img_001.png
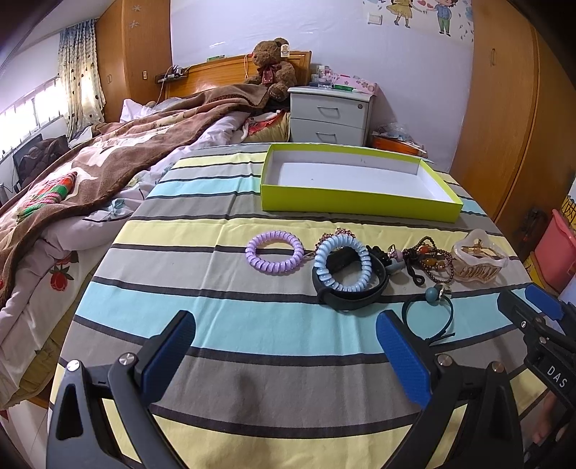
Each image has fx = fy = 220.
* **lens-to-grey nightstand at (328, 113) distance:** 36.3in
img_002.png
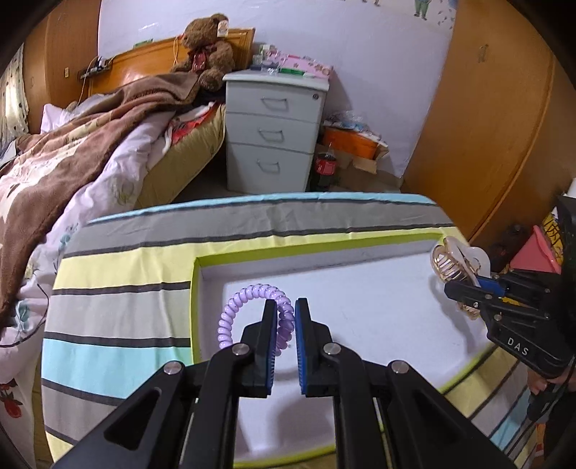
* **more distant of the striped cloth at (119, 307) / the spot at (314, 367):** The striped cloth at (119, 307)
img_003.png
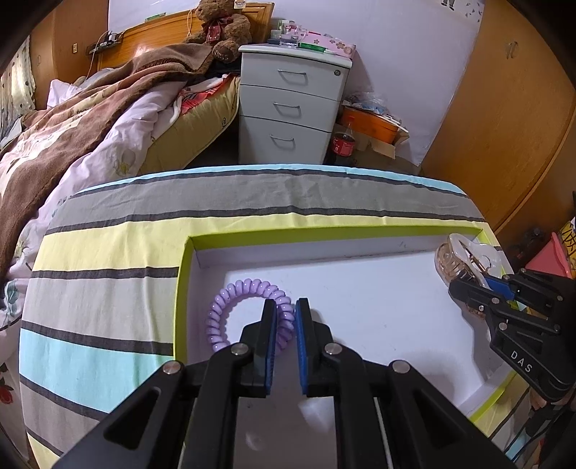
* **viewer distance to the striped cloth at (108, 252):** 5.3in
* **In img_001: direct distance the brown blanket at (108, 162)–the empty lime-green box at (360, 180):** 30.4in
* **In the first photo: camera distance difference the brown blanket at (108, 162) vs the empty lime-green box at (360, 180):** 8.6in
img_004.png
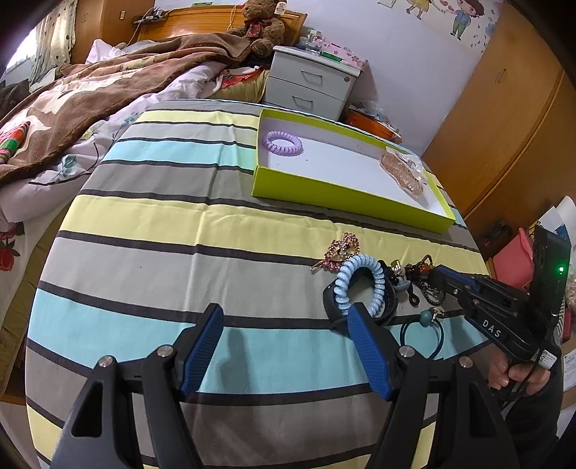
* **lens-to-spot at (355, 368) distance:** 5.4in
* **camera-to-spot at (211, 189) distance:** 7.7in
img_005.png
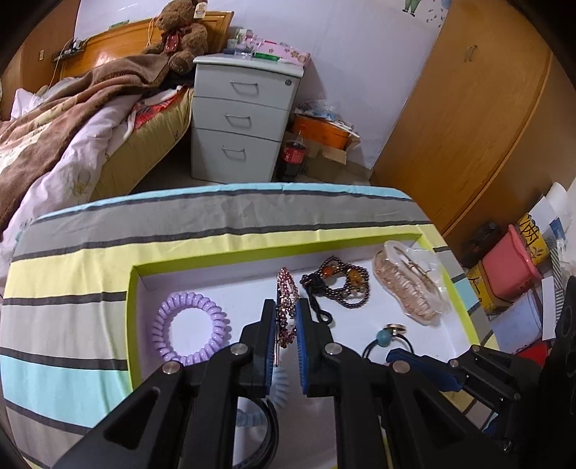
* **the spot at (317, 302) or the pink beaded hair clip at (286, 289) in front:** The pink beaded hair clip at (286, 289)
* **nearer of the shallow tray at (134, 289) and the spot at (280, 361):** The shallow tray at (134, 289)
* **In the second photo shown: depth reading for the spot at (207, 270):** 6.8in
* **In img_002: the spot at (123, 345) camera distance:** 5.3in
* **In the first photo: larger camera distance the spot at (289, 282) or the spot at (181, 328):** The spot at (289, 282)
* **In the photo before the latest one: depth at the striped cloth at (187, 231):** 6.5in
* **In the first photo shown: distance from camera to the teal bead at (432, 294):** 6.4in
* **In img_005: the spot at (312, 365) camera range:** 2.8in
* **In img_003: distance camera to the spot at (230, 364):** 2.7in
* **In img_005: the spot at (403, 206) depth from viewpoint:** 12.2in
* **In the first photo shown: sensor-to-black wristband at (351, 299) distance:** 6.3in
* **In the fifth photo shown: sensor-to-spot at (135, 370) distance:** 3.4in
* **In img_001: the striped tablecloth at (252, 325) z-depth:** 6.2in
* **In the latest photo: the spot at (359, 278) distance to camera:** 7.1in
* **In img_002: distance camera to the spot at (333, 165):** 39.1in
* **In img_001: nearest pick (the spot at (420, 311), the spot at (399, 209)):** The spot at (420, 311)
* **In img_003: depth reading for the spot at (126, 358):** 3.9in
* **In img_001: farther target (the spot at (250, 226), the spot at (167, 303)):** The spot at (250, 226)
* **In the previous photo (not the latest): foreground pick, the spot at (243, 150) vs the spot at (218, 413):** The spot at (218, 413)
